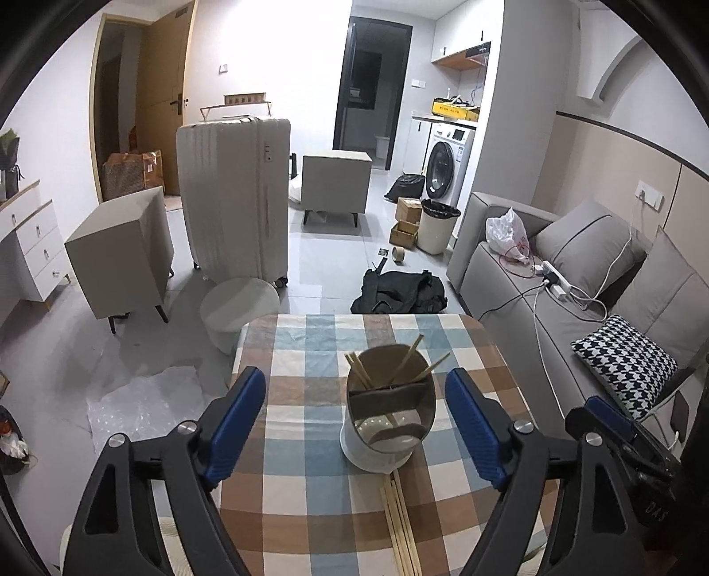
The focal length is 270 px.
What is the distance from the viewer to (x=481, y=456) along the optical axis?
0.068 m

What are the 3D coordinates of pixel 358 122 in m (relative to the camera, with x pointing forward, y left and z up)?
(3.396, -0.067, 2.644)

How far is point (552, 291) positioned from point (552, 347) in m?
0.295

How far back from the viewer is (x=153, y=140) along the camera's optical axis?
1.794 metres

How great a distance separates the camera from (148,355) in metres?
0.817

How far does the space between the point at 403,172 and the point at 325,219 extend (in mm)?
1851

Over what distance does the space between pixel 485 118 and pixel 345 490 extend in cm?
183.8

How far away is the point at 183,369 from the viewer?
0.794 m

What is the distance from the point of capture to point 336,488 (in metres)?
0.334

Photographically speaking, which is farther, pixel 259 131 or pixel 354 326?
pixel 259 131

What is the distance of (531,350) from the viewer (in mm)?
729

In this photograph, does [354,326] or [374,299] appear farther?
[374,299]

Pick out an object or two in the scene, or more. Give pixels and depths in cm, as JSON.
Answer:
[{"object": "black bag", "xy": [399, 293], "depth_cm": 116.9}, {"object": "white utensil holder", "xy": [387, 415], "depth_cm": 33.6}, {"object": "round stool", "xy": [239, 306], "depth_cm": 84.2}, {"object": "checked tablecloth", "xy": [301, 484], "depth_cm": 33.3}, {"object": "white suitcase", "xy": [235, 200], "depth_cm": 80.4}, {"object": "grey sofa", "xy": [520, 311], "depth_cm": 79.9}]

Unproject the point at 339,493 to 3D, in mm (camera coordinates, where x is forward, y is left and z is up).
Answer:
(328, 20, -279)

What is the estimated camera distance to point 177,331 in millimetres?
935

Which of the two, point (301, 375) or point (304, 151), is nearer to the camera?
point (301, 375)

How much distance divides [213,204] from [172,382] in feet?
2.045

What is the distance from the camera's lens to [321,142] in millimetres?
2417
